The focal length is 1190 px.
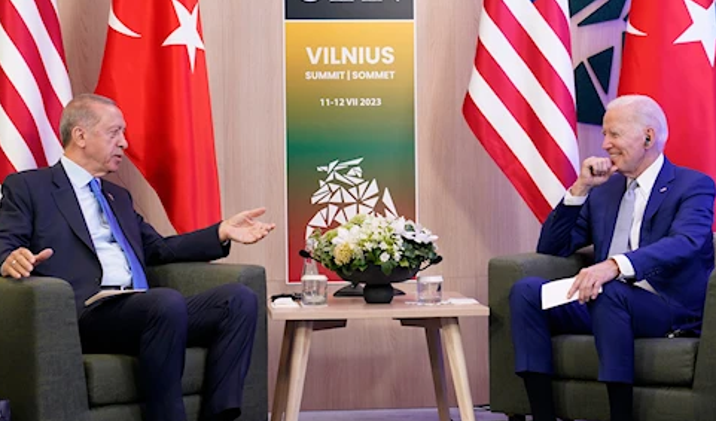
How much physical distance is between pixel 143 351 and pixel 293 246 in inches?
62.7

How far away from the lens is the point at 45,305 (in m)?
3.71

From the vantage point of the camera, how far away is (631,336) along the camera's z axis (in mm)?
4013

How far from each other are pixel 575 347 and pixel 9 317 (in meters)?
1.91

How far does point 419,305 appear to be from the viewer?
14.5 feet

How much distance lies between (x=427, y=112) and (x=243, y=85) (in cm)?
85

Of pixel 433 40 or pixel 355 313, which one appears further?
pixel 433 40

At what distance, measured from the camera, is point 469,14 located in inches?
216

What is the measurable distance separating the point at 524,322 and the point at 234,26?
2.07m

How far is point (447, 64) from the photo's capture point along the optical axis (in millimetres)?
5464

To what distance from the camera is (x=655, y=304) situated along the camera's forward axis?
4137 mm

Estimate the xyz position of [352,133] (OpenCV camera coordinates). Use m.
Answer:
(-0.03, -0.35, 5.43)

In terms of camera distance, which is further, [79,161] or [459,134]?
[459,134]

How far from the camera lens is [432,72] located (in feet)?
17.9

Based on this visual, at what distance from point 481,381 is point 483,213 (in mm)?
781

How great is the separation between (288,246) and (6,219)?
154cm

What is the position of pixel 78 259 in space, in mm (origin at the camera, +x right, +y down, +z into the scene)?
(-996, 175, 4251)

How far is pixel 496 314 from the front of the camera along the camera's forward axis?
4477 mm

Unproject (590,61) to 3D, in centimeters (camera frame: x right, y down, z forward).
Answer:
(108, -69, 551)

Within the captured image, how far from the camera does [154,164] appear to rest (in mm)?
4954
